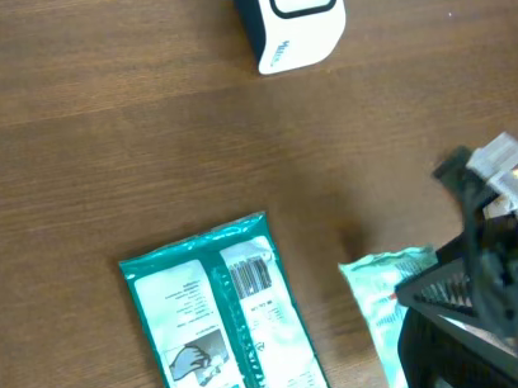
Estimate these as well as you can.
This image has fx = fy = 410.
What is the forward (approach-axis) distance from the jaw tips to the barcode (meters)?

approximately 0.226 m

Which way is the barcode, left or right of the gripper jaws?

right

